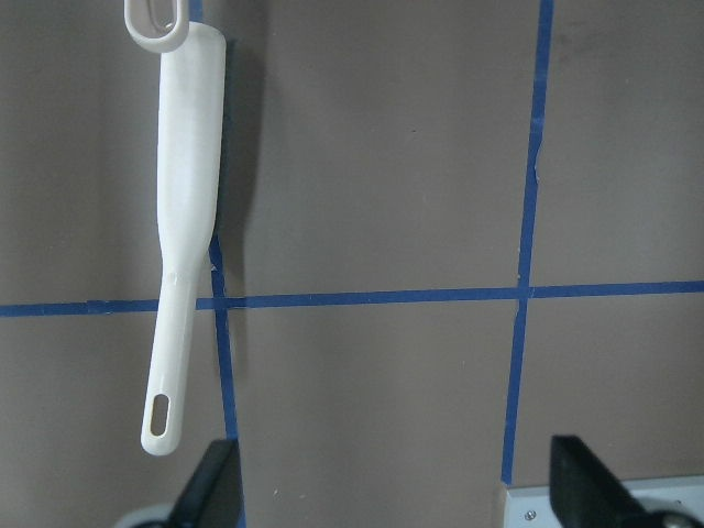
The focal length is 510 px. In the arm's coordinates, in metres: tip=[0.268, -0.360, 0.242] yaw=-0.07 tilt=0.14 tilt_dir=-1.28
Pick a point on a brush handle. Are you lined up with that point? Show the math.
Brush handle: at (191, 85)
Spot straight below the gripper: (355, 270)
Offset right in the picture ≈ -0.100 m
Offset up in the picture ≈ 0.134 m
Picture right, in the arm's axes = (cos(yaw), sin(yaw)) = (cos(-0.07), sin(-0.07)) = (0.998, -0.070)
Picture up, in the arm's axes = (-sin(yaw), cos(yaw)) = (0.070, 0.998)
Move = offset right × picture right + offset up × picture up = -0.100 × (0.998, -0.070) + 0.134 × (0.070, 0.998) = (-0.090, 0.141) m
Goal = tip + move = (0.268, -0.360) + (-0.090, 0.141) = (0.178, -0.219) m
Distance to move = √((-0.090)² + 0.141²) = 0.167 m
Lined up (within 0.02 m)? 0.167 ≥ 0.02, so no
